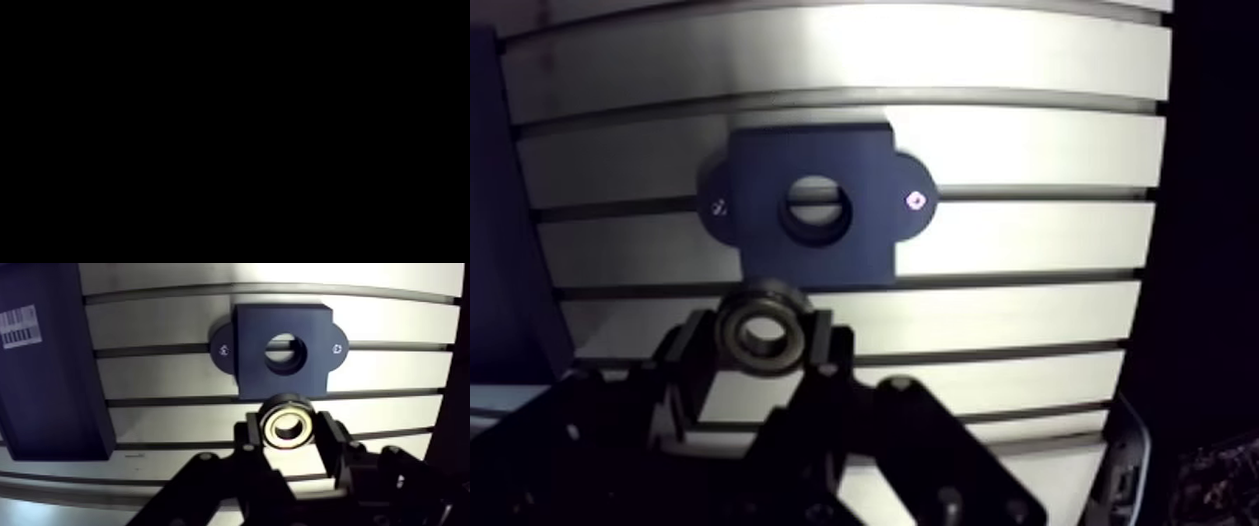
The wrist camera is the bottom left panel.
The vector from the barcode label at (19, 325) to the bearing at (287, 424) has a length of 9.9 inches.
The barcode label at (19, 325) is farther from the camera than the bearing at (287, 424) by 2.4 inches.
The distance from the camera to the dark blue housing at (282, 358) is 10.6 inches.
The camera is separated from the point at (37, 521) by 13.6 inches.
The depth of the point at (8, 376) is 10.2 inches.
